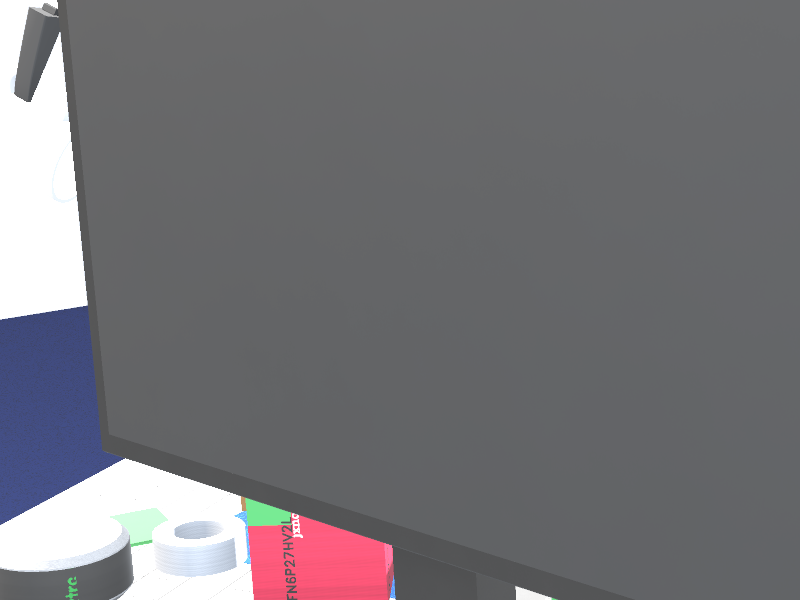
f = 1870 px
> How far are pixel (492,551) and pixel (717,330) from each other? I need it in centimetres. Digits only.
17.0
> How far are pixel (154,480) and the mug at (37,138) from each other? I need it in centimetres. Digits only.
41.6
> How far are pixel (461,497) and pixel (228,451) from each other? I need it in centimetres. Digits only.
16.6
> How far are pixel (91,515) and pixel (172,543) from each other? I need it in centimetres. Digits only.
5.3
